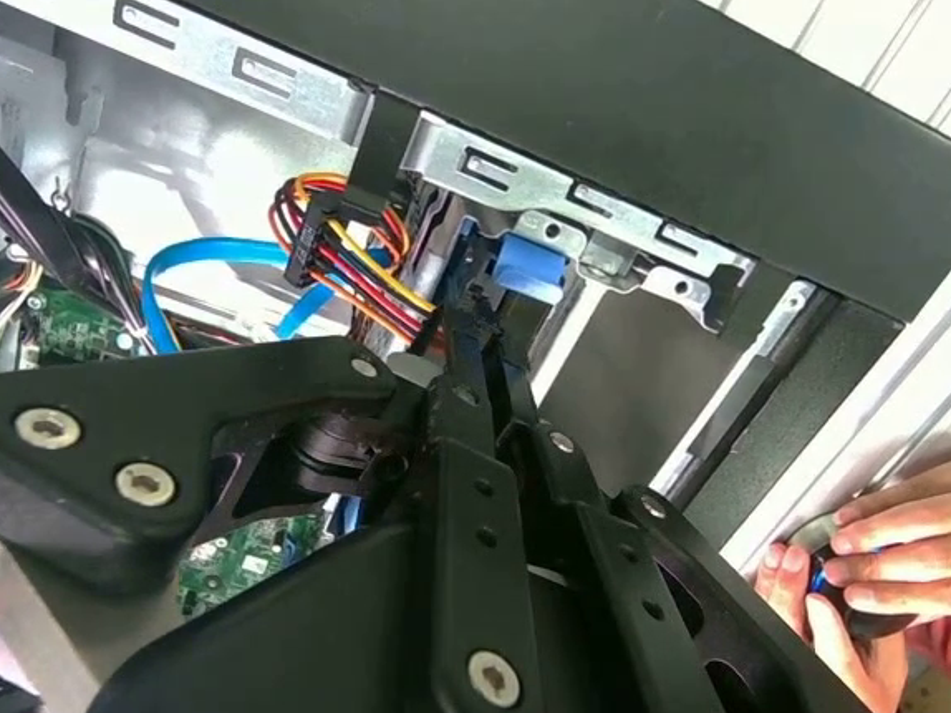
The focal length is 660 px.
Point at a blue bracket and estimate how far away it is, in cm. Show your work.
Pixel: (531, 266)
Edge pixels: (495, 256), (564, 281)
Size in pixels = √((564 − 495)² + (281 − 256)²) = 73 px
Physical size ≈ 1.8 cm
Depth = focal length × physical size / size in pixels = 660 × 1.8 / 73 = 16.3 cm
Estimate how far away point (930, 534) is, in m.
0.352
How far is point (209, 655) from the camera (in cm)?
6.0
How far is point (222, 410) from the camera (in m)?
0.085
